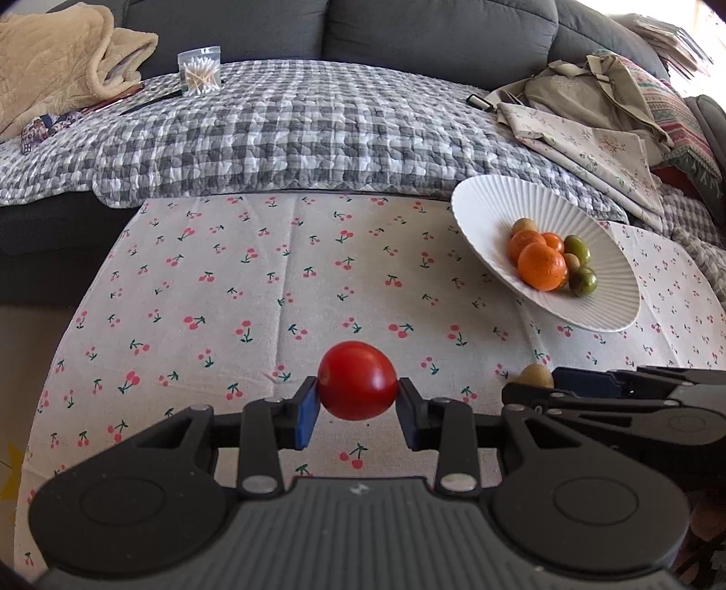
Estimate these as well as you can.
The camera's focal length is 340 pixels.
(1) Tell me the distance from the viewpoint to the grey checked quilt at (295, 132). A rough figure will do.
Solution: 0.34 meters
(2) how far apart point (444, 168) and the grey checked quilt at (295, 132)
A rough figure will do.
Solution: 0.17 meters
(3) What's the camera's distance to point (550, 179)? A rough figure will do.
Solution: 0.37 meters
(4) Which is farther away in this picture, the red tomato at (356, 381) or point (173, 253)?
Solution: Point (173, 253)
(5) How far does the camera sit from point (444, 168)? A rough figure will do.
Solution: 0.35 meters
